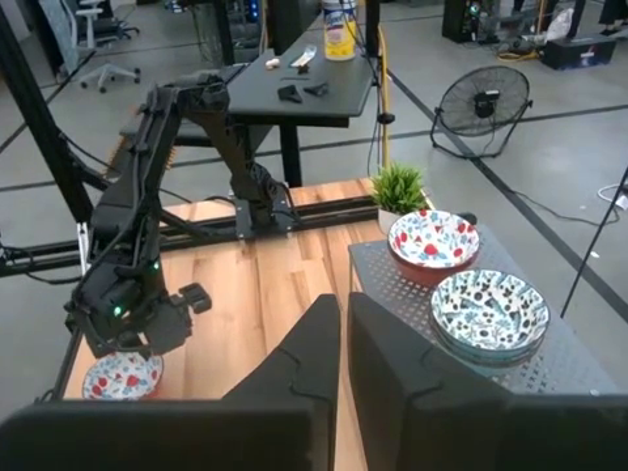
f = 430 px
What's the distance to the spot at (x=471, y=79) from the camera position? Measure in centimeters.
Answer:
around 260.0 centimeters
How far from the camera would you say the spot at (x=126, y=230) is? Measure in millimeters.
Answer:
around 501 millimeters
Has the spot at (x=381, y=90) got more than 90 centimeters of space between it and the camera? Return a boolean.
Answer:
true
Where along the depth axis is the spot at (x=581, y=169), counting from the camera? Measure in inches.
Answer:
around 105.5 inches
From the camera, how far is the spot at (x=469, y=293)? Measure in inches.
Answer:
around 19.9 inches
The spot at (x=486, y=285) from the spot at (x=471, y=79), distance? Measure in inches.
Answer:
around 96.2 inches
